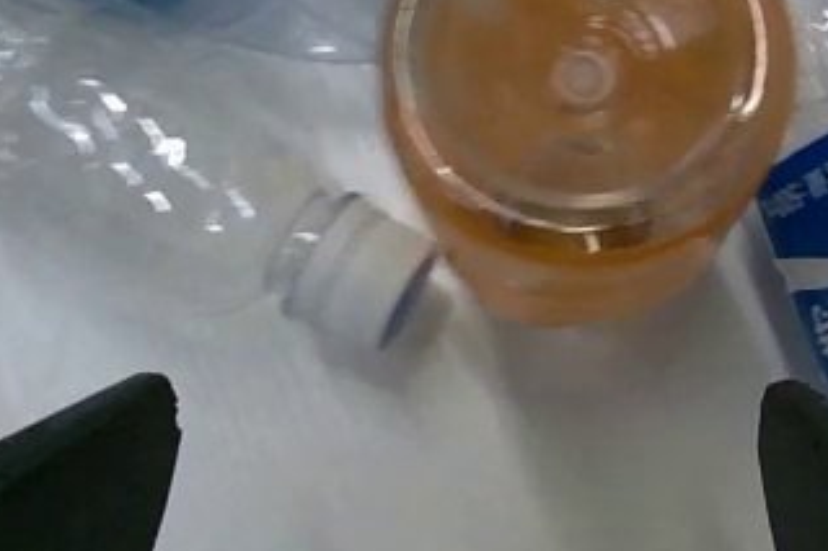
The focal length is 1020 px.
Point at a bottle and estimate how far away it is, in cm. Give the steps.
Position in the image: (591, 47)
Edge pixels: (390, 121), (792, 64)
Apparent span = √((792 - 390)² + (121 - 64)²) = 406 px
Physical span ≈ 6.0 cm
Depth = focal length × physical span / apparent span = 1020 × 6.0 / 406 = 15.1 cm
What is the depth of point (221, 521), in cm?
25.2
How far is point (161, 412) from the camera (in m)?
0.147
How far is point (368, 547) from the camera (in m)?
0.250
